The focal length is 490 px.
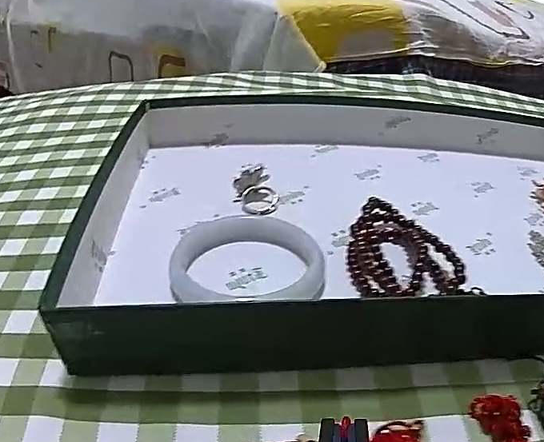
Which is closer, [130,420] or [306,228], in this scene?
[130,420]

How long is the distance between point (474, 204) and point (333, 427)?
0.710 feet

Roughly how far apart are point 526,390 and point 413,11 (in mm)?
641

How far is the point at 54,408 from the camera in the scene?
0.525 feet

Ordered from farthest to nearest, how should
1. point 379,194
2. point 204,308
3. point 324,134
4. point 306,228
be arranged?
point 324,134, point 379,194, point 306,228, point 204,308

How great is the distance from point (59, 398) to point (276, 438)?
0.083m

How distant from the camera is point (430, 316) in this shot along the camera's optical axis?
162 millimetres

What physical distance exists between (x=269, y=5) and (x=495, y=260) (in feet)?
1.453

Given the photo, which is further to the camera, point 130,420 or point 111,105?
point 111,105

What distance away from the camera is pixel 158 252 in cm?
23.5

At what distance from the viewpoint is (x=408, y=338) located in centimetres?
16.9

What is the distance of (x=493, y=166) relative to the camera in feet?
1.087

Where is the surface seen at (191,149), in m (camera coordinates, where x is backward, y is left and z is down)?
(-0.334, 0.055, -0.050)

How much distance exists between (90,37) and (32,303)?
86.4cm

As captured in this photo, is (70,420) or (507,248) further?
(507,248)

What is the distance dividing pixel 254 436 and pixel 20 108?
1.366 feet

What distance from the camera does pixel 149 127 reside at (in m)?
0.332

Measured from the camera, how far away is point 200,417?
15.9cm

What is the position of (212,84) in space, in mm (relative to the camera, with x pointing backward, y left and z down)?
(-474, 61, -136)

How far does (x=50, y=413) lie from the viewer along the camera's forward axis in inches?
6.20

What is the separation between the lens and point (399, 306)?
15.8cm

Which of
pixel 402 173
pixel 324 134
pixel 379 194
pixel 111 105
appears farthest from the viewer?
pixel 111 105

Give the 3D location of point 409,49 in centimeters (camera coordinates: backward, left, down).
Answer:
(-67.7, -19.0, -25.9)
